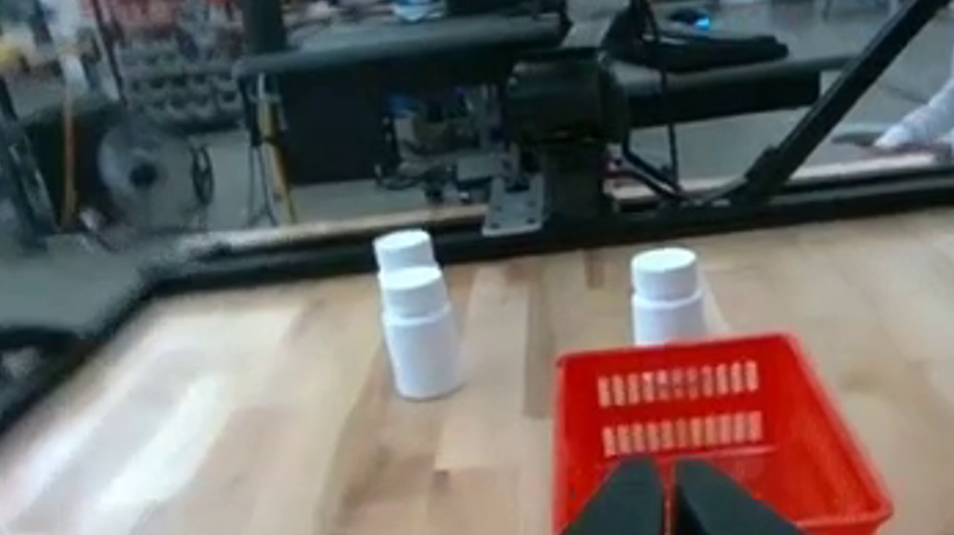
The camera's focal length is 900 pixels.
Operator: Horizontally speaking, is the bottle cap located at (665, 268) between the white-capped bottle located at (414, 290) and the right edge of the image?
Robot: yes
Operator: Which way, left or right, is the correct direction to pan the camera to centre the bottle cap located at (665, 268)?
Robot: right
Operator: Rotating the image by a half turn, which half holds the red basket located at (721, 401), right or left?
Robot: left
